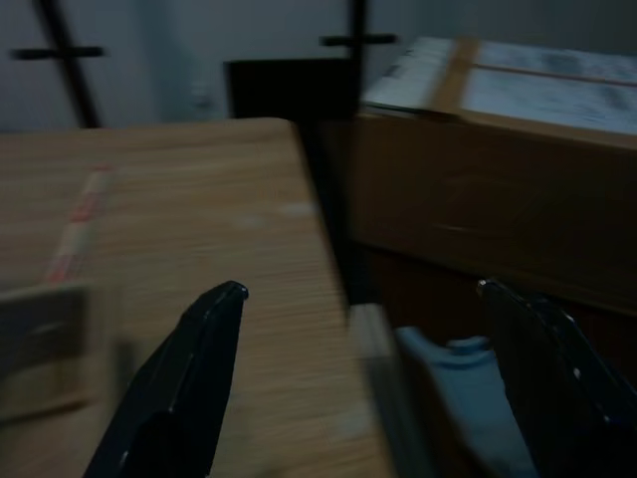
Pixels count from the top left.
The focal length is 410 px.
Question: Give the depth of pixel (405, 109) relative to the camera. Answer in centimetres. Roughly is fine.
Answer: Somewhere near 28 centimetres.

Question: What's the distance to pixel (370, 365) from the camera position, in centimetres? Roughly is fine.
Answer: Estimated at 26 centimetres.

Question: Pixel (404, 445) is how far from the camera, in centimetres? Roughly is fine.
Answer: 22 centimetres.

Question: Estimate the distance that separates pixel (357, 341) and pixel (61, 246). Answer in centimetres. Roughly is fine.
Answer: I'd say 27 centimetres.

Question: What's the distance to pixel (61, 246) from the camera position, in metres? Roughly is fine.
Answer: 0.35 metres.

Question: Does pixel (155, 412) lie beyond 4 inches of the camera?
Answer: No.

